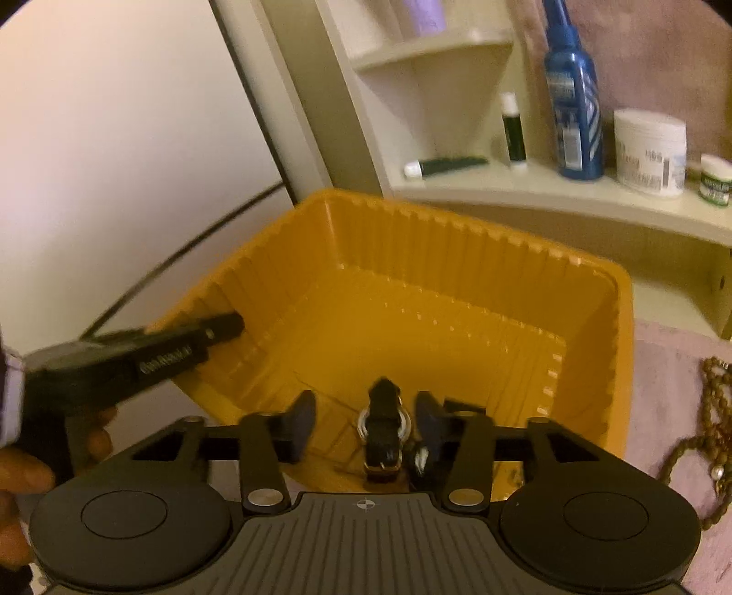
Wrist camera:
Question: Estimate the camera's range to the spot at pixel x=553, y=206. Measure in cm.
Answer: ~22.3cm

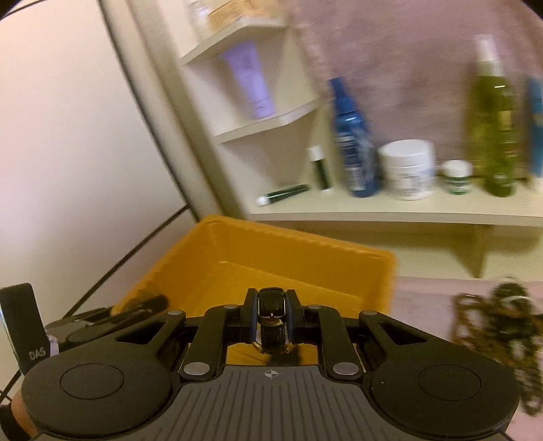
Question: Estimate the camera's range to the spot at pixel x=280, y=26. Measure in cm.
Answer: ~25.5cm

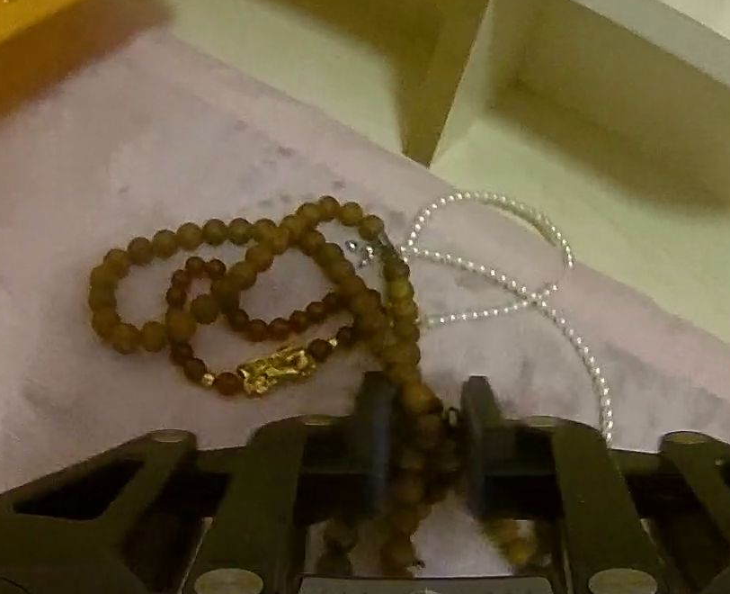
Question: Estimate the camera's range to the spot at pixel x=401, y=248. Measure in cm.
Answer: ~21.6cm

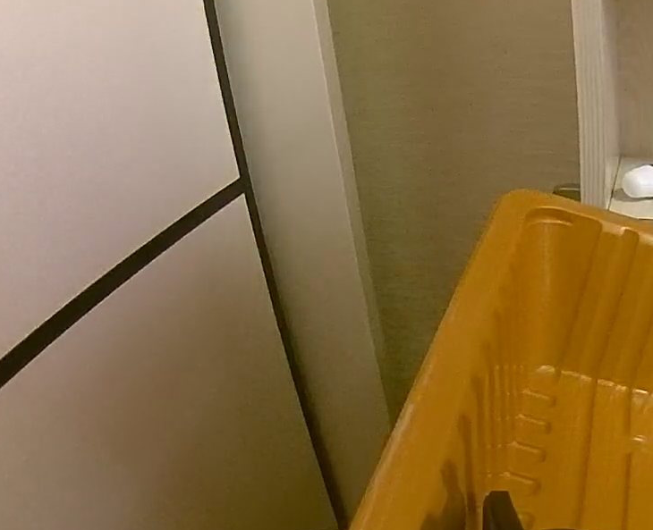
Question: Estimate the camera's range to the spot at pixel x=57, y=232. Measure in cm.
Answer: ~28.9cm

